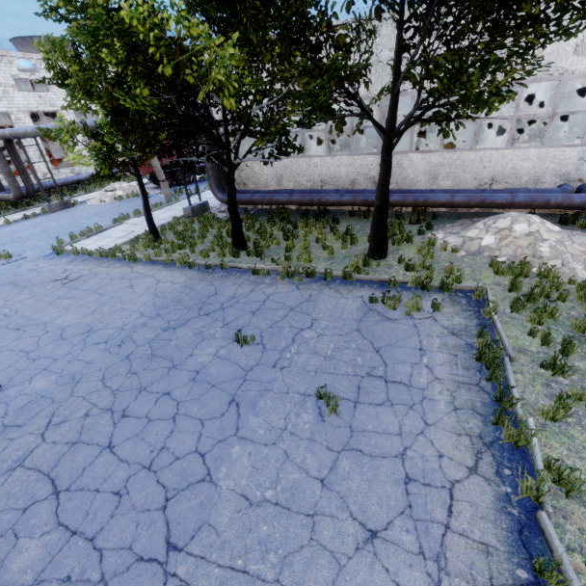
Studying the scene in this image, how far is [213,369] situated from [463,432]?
4.95 metres

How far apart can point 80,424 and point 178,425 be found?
1941mm

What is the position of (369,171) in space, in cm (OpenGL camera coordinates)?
(387, 614, -1543)

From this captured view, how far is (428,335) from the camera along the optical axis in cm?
719

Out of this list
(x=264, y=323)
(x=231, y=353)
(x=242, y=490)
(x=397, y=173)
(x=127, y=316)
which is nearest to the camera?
(x=242, y=490)

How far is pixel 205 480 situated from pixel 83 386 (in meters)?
3.88

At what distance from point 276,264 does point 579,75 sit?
13282 millimetres

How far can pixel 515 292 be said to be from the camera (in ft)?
27.6

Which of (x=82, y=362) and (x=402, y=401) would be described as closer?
(x=402, y=401)

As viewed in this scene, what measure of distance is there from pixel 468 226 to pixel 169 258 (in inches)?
492

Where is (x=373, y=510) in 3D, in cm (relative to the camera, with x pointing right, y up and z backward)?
(110, -296, -419)

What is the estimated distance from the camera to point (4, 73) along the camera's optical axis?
1063 inches

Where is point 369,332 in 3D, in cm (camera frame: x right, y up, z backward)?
(187, -97, -748)

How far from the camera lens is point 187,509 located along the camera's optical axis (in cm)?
444

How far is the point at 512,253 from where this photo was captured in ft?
32.9

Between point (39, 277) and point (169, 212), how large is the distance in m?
8.82

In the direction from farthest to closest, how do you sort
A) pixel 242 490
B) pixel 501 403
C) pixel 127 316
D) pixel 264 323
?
pixel 127 316, pixel 264 323, pixel 501 403, pixel 242 490

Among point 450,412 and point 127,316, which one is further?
point 127,316

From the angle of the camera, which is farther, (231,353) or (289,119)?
(289,119)

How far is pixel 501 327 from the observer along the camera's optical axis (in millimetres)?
7020

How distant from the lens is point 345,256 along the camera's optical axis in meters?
11.5

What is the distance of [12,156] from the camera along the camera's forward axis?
73.5ft

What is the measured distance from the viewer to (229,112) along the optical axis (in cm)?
1356
